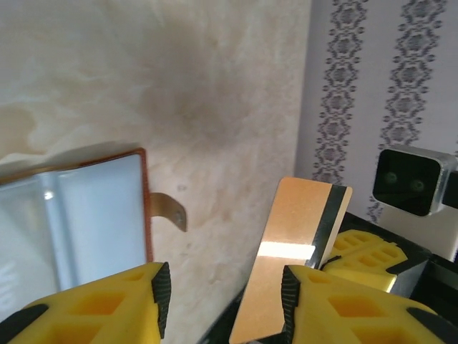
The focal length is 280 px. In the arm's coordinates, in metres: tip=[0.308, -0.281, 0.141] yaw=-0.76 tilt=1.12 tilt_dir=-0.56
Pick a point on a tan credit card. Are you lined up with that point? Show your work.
Tan credit card: pixel (308, 211)
Going straight down, the gripper lands at: (27, 212)
Gap right in the picture ~ 0.056 m
Gap up in the picture ~ 0.005 m
Picture right, in the arm's axes = (cos(yaw), sin(yaw)) = (cos(-0.76), sin(-0.76)) = (0.725, -0.689)
Picture up, in the arm's axes = (-sin(yaw), cos(yaw)) = (0.689, 0.725)
Move = gap right * picture right + gap up * picture up = 0.056 * (0.725, -0.689) + 0.005 * (0.689, 0.725) = (0.044, -0.035) m
Target = tip + move = (0.308, -0.281) + (0.044, -0.035) = (0.352, -0.316) m
Length of the move = sqrt(0.044**2 + (-0.035)**2) = 0.056 m
Lined up (within 0.02 m)? 0.056 >= 0.02, so no
